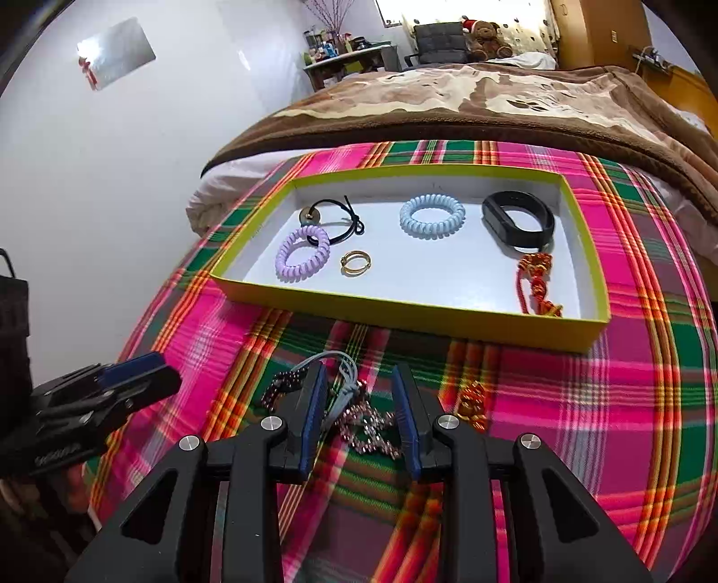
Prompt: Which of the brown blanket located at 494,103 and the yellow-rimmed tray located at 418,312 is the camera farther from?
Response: brown blanket

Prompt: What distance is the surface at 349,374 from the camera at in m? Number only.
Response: 0.145

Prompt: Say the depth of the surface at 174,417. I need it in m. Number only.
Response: 0.170

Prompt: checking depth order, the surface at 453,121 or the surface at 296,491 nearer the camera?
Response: surface at 296,491

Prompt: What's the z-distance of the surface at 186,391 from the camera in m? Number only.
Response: 0.183

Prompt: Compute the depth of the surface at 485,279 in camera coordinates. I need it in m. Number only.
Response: 0.167

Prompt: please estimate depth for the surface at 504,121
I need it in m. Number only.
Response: 0.350

